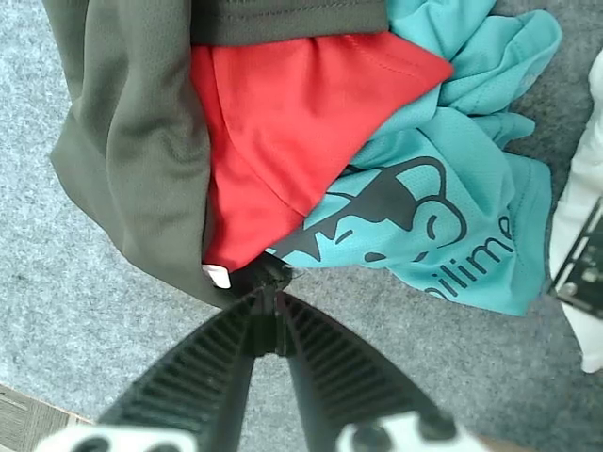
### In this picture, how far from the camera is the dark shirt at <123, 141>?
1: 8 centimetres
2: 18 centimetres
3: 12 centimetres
2: 18 centimetres

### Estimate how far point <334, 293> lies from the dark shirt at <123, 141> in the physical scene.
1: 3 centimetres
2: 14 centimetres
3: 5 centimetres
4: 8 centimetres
2: 14 centimetres

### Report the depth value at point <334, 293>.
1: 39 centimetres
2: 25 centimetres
2: 25 centimetres

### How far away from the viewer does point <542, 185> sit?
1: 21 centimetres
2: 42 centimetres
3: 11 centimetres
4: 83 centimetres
1: 21 centimetres

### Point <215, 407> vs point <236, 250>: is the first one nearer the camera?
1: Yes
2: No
1: Yes

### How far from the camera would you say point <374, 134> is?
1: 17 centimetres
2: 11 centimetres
1: 17 centimetres

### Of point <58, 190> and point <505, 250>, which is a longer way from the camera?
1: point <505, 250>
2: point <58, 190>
2: point <58, 190>

